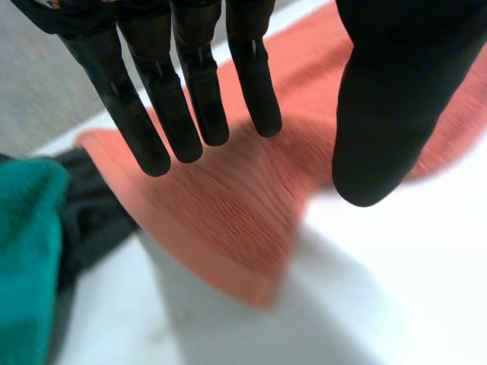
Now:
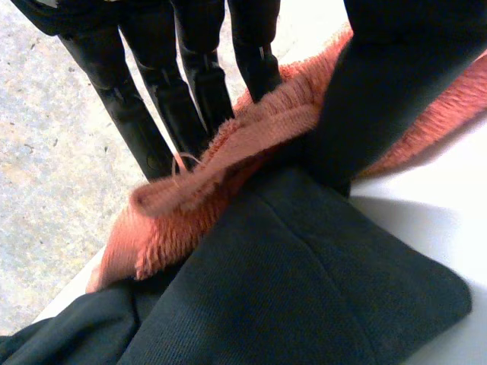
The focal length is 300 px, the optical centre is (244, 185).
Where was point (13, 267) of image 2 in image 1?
[16, 116]
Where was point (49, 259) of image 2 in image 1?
[42, 118]
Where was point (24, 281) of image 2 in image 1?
[23, 128]
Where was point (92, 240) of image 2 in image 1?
[76, 115]
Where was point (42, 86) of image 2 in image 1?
out of view
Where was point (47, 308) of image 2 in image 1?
[36, 151]
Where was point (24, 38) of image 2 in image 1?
out of view
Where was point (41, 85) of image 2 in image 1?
out of view
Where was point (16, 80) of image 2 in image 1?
out of view
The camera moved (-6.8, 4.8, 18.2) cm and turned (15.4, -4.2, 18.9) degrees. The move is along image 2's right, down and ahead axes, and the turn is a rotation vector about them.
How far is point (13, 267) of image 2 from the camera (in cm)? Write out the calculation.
Match in image 1: (16, 116)
Lens distortion: small
With the camera's turn undone = (16, 116) rotated by (-15.4, 4.2, -18.9) degrees = (51, 268)
Shift in x = 51 - 13 = 38 px
Pixels from centre = 51 - 244 = -193 px
Depth = (focal length · move right - pixels from centre · move ahead) / shift = (300 · (-6.8) - (-193) · 18.2) / 38 = (-2040 - (-3512.6)) / 38 = 1472.6 / 38 = 38.8 cm
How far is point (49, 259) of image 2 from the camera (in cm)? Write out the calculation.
Match in image 1: (42, 118)
Lens distortion: small
With the camera's turn undone = (42, 118) rotated by (-15.4, 4.2, -18.9) degrees = (74, 262)
Shift in x = 74 - 49 = 25 px
Pixels from centre = 74 - 244 = -170 px
Depth = (focal length · move right - pixels from centre · move ahead) / shift = (300 · (-6.8) - (-170) · 18.2) / 25 = (-2040 - (-3094)) / 25 = 1054 / 25 = 42.2 cm
